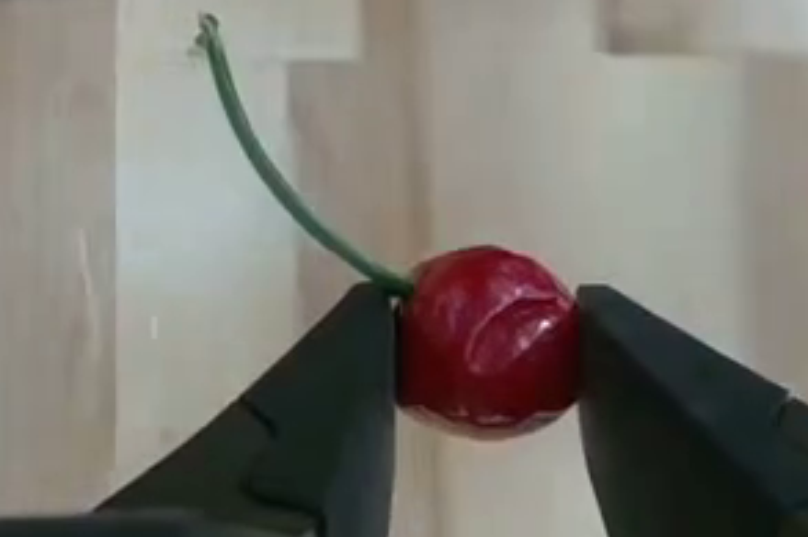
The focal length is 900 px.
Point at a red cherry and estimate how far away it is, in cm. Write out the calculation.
Location: (489, 312)
Opposite edges: (488, 246), (488, 439)
Span in the image = 439 − 246 = 193 px
Real span ≈ 2.2 cm
Distance from the camera = focal length × real span ÷ span in the image = 900 × 2.2 ÷ 193 = 10.3 cm
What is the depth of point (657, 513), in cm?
7.9
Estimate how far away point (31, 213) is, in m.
0.157
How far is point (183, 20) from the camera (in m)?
0.160
